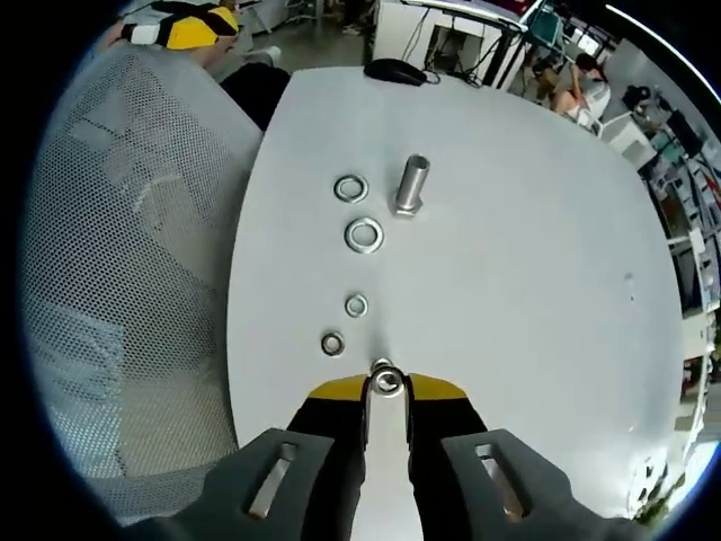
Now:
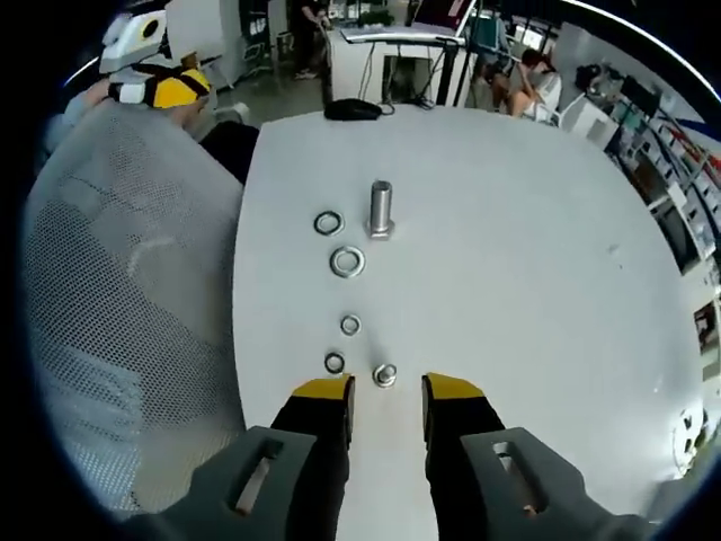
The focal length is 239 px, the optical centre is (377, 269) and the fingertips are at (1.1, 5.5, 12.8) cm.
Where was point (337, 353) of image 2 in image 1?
[336, 334]
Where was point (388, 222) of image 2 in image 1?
[416, 201]
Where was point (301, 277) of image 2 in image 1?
[310, 244]
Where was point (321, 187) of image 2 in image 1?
[349, 148]
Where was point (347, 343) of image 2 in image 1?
[349, 325]
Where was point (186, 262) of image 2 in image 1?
[189, 210]
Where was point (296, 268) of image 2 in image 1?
[307, 233]
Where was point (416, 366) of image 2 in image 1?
[416, 362]
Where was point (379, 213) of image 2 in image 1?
[409, 190]
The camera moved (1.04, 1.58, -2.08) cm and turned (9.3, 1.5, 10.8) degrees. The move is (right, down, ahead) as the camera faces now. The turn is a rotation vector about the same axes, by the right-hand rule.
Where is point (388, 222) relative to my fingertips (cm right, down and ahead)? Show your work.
In image 1: (416, 201)
Lens distortion: too large to triangulate
Estimated depth ≈ 24.6 cm
Right of the camera = (x - centre x) * depth / focal length = (388 - 377) * 24.6 / 239 = 1.1 cm
Down from the camera = (y - centre y) * depth / focal length = (222 - 269) * 24.6 / 239 = -4.8 cm
Offset = (right, down, depth) - fingertips = (1.1, -4.8, 24.6) - (1.1, 5.5, 12.8) = (0.0, -10.3, 11.8) cm
Would closing now pinch that exact spot? no
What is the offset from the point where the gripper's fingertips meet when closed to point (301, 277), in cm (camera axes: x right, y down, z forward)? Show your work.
In image 1: (310, 244)
Lens distortion: small
With the camera's turn undone = (310, 244) rotated by (-9.3, -1.5, -10.8) degrees = (303, 296)
Shift in y = 296 - 277 = 19 px
Pixels from centre = 296 - 269 = 27 px
Depth = (focal length * move down - pixels from centre * move ahead) / shift = (239 * 1.58 - 27 * (-2.08)) / 19 = (377.62 - (-56.16)) / 19 = 433.78 / 19 = 22.8 cm
Right of the camera ≈ -7.5 cm
Down from the camera ≈ 0.8 cm
Offset = (right, down, depth) - fingertips = (-7.5, 0.8, 22.8) - (1.1, 5.5, 12.8) = (-8.6, -4.7, 10.0) cm
Would closing now pinch that exact spot? no
